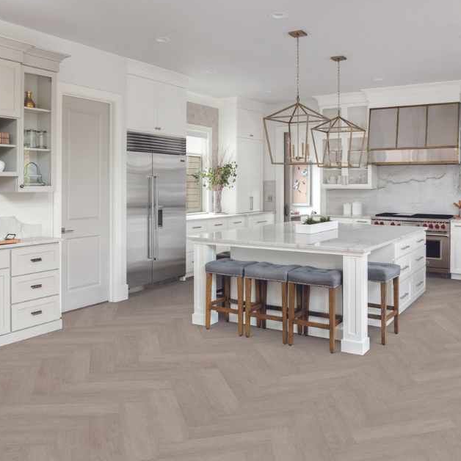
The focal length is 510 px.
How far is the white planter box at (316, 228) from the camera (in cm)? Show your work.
Edge pixels: (294, 230), (338, 225)
Actual span ≈ 39.9 cm
Span in pixels = √((338 − 294)² + (230 − 225)²) = 44 px
Depth = focal length × actual span / span in pixels = 510 × 39.9 / 44 = 462.5 cm
